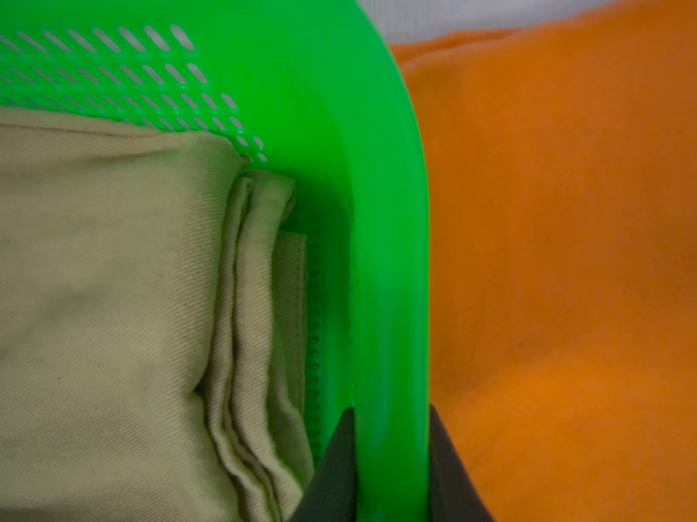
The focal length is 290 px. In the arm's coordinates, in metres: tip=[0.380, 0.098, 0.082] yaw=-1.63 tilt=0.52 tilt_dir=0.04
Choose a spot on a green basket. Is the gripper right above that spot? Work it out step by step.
Green basket: at (65, 48)
Spot straight below the gripper: (389, 425)
Offset right in the image ≈ -0.101 m
Offset up in the image ≈ 0.110 m
Image right, in the arm's axes = (cos(yaw), sin(yaw)) = (cos(-1.63), sin(-1.63)) = (-0.059, -0.998)
Image up, in the arm's axes = (-sin(yaw), cos(yaw)) = (0.998, -0.059)
Move = offset right × image right + offset up × image up = -0.101 × (-0.059, -0.998) + 0.110 × (0.998, -0.059) = (0.116, 0.094) m
Goal = tip + move = (0.380, 0.098) + (0.116, 0.094) = (0.496, 0.192) m
Length of the move = √(0.116² + 0.094²) = 0.149 m
Lined up (within 0.02 m)? 0.149 ≥ 0.02, so no
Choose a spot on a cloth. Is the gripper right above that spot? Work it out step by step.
Cloth: at (617, 129)
Spot straight below the gripper: (389, 425)
Offset right in the image ≈ 0.112 m
Offset up in the image ≈ 0.116 m
Image right, in the arm's axes = (cos(yaw), sin(yaw)) = (cos(-1.63), sin(-1.63)) = (-0.059, -0.998)
Image up, in the arm's axes = (-sin(yaw), cos(yaw)) = (0.998, -0.059)
Move = offset right × image right + offset up × image up = 0.112 × (-0.059, -0.998) + 0.116 × (0.998, -0.059) = (0.109, -0.119) m
Goal = tip + move = (0.380, 0.098) + (0.109, -0.119) = (0.489, -0.021) m
Length of the move = √(0.109² + (-0.119)²) = 0.161 m
Lined up (within 0.02 m)? 0.161 ≥ 0.02, so no
